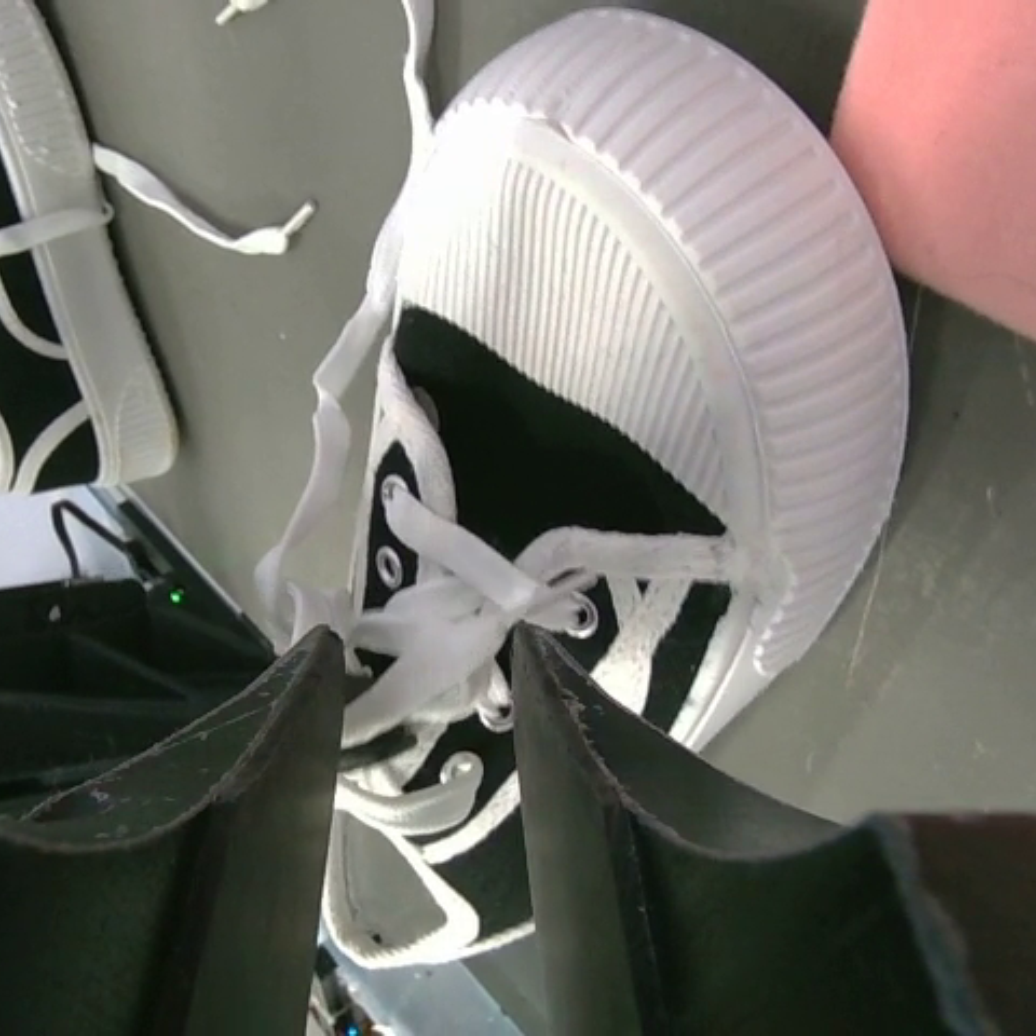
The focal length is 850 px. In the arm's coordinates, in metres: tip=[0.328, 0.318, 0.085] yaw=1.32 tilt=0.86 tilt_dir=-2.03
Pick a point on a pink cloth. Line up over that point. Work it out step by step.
Pink cloth: pixel (989, 113)
Where the gripper would land: (486, 601)
Gap right in the image ≈ 0.040 m
Gap up in the image ≈ 0.087 m
Image right, in the arm's axes = (cos(yaw), sin(yaw)) = (cos(1.32), sin(1.32)) = (0.248, 0.969)
Image up, in the arm's axes = (-sin(yaw), cos(yaw)) = (-0.969, 0.248)
Move = gap right * image right + gap up * image up = 0.040 * (0.248, 0.969) + 0.087 * (-0.969, 0.248) = (-0.074, 0.060) m
New position = tip + move = (0.328, 0.318) + (-0.074, 0.060) = (0.254, 0.378) m
Length of the move = sqrt((-0.074)^2 + 0.060^2) = 0.095 m
Lined up to begin with (within 0.02 m)? 0.095 >= 0.02, so no
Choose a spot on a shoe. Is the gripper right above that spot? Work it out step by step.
Shoe: pixel (644, 378)
Where the gripper would land: (486, 601)
Gap right in the image ≈ 0.016 m
Gap up in the image ≈ 0.050 m
Image right, in the arm's axes = (cos(yaw), sin(yaw)) = (cos(1.32), sin(1.32)) = (0.248, 0.969)
Image up, in the arm's axes = (-sin(yaw), cos(yaw)) = (-0.969, 0.248)
Move = gap right * image right + gap up * image up = 0.016 * (0.248, 0.969) + 0.050 * (-0.969, 0.248) = (-0.044, 0.028) m
New position = tip + move = (0.328, 0.318) + (-0.044, 0.028) = (0.284, 0.346) m
Length of the move = sqrt((-0.044)^2 + 0.028^2) = 0.052 m
Lined up (within 0.02 m)? 0.052 >= 0.02, so no
